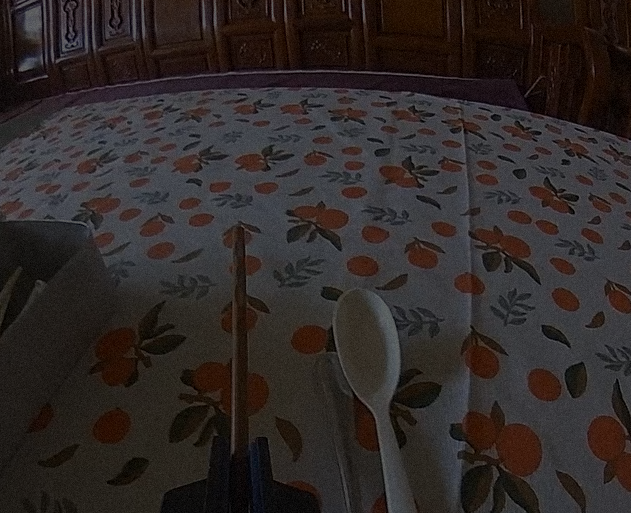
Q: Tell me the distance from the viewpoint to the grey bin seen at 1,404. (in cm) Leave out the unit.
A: 16.9
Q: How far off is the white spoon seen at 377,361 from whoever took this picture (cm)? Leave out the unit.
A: 21.3
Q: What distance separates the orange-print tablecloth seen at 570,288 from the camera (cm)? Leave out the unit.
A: 26.9
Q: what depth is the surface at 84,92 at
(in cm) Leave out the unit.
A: 134.9
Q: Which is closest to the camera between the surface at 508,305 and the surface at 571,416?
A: surface at 571,416
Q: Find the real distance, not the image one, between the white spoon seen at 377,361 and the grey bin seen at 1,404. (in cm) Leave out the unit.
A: 18.7
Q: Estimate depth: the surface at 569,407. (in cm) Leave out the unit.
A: 19.6
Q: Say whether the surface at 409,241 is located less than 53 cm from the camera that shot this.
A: Yes.
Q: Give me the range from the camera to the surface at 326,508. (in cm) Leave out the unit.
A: 16.1
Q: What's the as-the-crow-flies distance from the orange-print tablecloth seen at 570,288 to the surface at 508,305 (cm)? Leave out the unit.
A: 5.8
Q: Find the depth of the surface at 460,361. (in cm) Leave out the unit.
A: 22.3
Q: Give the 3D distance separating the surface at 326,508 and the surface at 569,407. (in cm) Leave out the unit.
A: 13.5
